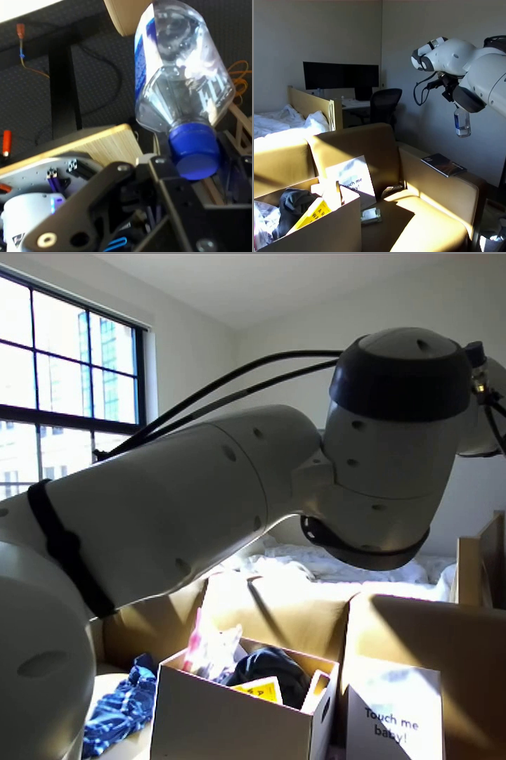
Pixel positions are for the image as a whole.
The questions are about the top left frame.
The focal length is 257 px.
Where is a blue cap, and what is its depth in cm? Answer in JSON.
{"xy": [194, 152], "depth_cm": 14.3}
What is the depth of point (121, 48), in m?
1.326
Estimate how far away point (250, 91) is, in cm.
188.9
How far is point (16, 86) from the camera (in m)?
1.316
